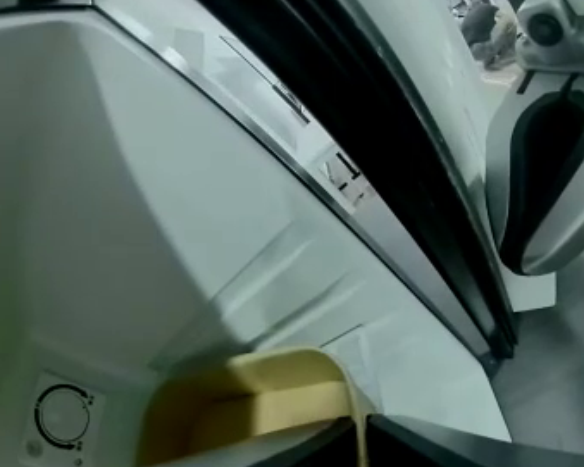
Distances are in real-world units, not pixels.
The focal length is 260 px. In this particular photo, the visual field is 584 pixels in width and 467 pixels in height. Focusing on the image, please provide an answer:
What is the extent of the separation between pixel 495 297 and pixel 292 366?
0.172 m

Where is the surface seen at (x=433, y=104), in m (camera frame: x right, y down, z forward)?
(0.067, -0.069, 0.117)

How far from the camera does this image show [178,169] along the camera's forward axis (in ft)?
0.328

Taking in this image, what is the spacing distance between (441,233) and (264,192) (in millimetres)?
94

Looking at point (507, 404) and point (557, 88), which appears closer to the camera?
point (557, 88)

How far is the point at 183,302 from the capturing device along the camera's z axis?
13.8 centimetres

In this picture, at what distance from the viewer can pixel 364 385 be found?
0.401ft

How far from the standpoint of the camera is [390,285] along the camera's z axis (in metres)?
0.141

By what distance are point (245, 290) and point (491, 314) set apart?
0.707 ft

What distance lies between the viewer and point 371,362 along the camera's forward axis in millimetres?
137

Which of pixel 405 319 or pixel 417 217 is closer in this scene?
pixel 417 217

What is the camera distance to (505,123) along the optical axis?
11.4cm

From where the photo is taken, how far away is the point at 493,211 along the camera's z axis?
0.363ft

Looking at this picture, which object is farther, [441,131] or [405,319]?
[405,319]

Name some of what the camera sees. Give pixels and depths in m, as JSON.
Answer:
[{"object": "pale yellow plastic container", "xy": [242, 405], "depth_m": 0.146}]

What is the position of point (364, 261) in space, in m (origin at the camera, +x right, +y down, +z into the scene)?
(0.037, 0.013, 0.129)

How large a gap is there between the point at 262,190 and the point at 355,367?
4.44 inches

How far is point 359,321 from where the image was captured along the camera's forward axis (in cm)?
15.2
